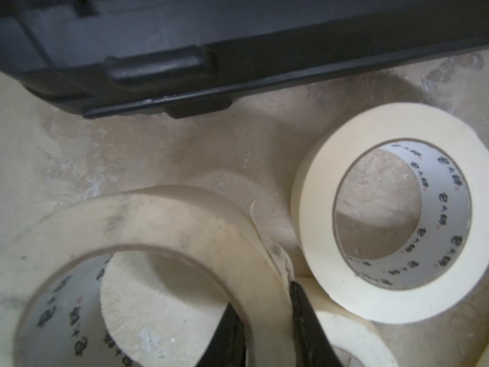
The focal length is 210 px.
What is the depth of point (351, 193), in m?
0.150
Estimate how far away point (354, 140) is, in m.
0.112
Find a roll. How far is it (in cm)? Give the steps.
Pixel: (398, 288)
Edge pixels: (353, 117), (448, 308)
Size in pixels = √((448 − 353)² + (308 − 117)²) = 213 px
Actual size ≈ 11.6 cm
Depth = focal length × actual size / size in pixels = 210 × 11.6 / 213 = 11.4 cm
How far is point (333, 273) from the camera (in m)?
0.115
